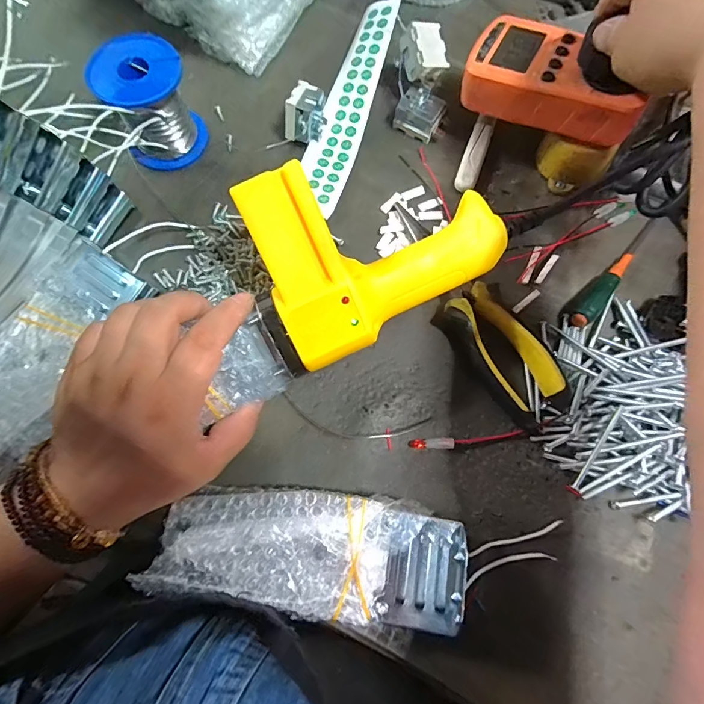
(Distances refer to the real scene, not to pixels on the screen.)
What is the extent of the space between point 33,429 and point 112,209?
6.30 inches

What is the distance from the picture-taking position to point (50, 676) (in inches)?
6.54

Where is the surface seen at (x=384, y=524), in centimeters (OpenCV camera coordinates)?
(1.9, 10.1, 22.8)

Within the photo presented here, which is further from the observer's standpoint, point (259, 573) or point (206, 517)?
point (206, 517)

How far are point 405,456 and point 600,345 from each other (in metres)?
0.170

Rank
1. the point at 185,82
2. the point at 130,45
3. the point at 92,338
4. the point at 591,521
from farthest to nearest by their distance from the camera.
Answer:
the point at 185,82
the point at 130,45
the point at 591,521
the point at 92,338

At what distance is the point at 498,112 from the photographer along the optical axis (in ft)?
0.997

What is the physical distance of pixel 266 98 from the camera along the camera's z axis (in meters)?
0.357

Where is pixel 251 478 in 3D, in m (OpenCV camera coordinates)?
(-0.066, 0.082, 0.255)

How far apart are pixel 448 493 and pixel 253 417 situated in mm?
137

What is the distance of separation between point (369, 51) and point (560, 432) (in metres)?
0.355

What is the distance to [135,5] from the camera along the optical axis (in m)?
0.383

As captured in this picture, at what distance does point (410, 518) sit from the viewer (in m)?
0.227

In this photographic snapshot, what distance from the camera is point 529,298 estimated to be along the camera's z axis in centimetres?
30.1

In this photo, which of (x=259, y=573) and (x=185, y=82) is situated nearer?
(x=259, y=573)

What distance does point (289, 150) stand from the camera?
338mm

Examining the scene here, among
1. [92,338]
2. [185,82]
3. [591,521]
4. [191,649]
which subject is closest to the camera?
[191,649]

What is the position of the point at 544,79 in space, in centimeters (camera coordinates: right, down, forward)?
(13.7, -19.4, 27.9)

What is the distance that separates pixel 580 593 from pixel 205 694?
218 millimetres

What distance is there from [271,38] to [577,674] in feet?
1.749

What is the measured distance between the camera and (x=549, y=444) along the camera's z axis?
0.261 m

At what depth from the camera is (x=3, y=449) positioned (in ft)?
0.811

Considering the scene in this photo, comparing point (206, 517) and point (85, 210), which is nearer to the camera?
point (206, 517)
